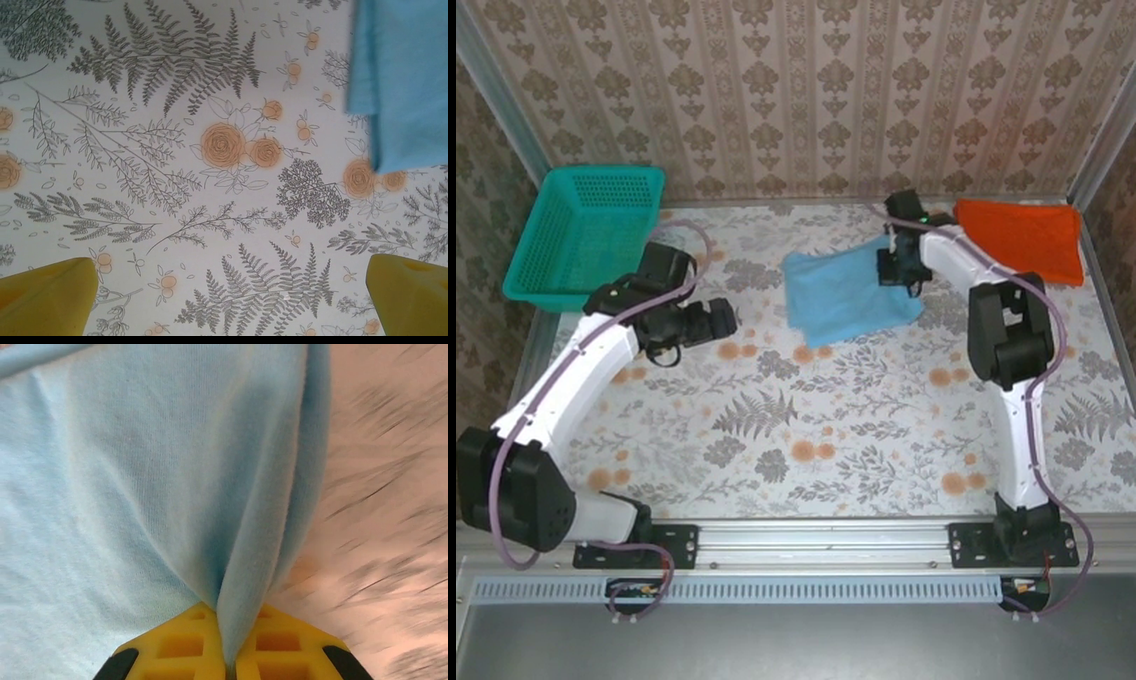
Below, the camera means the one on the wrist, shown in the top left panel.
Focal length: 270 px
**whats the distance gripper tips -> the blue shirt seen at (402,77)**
about 28.2 centimeters

